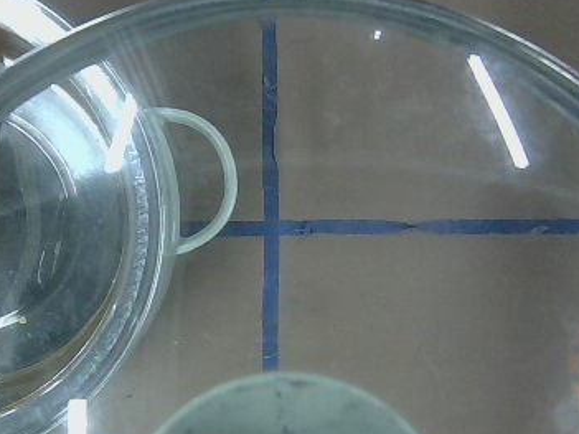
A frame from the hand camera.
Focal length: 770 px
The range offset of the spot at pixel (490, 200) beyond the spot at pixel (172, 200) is 13.3 cm.
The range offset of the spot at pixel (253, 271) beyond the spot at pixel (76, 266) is 9.5 cm.
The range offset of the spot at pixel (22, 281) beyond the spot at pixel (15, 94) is 22.0 cm.
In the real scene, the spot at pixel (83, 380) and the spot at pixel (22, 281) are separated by 6.6 cm, point to point.
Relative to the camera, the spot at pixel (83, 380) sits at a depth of 38.3 cm.
